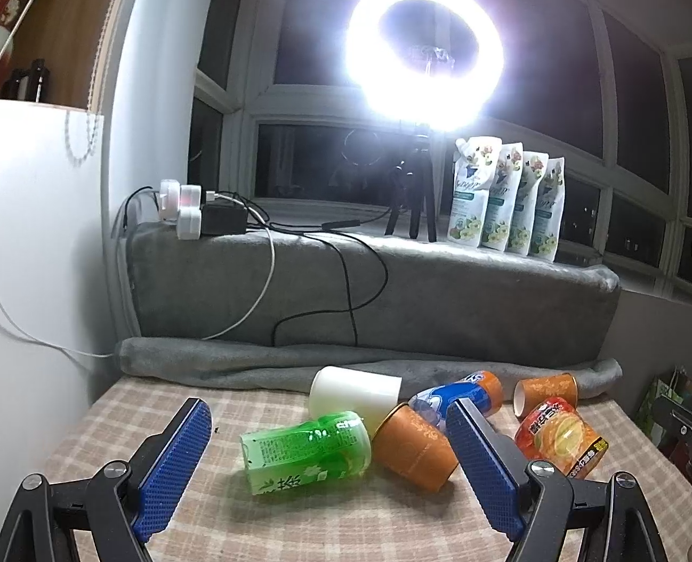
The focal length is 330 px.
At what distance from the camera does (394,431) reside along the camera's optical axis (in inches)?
10.96

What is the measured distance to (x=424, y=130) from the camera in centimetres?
48.3

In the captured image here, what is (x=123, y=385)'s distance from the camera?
0.360 m

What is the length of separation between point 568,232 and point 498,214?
0.945 m

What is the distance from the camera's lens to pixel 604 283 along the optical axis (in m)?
0.442

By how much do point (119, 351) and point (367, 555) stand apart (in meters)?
0.398

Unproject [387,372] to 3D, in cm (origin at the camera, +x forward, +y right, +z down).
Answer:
(40.9, 5.4, 11.7)

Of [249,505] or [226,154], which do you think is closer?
[249,505]

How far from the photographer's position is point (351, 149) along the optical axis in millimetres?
1121

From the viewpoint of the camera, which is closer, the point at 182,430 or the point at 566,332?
the point at 182,430

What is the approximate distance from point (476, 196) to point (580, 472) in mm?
487

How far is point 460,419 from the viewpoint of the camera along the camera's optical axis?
0.100m

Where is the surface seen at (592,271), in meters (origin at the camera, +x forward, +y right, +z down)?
(0.463, 0.436, -0.028)

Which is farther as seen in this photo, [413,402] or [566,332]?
[566,332]

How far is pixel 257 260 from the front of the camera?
0.414 meters

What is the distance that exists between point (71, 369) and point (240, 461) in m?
0.282

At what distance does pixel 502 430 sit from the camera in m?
0.360

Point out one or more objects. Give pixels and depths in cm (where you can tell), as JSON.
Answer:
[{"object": "green cup", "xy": [307, 449], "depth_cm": 25.2}, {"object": "white cup", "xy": [352, 391], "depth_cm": 32.7}, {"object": "ring light", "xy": [421, 56]}, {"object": "grey blanket roll", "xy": [227, 362], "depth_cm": 39.7}, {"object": "orange paper cup", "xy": [415, 449], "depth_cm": 26.5}]
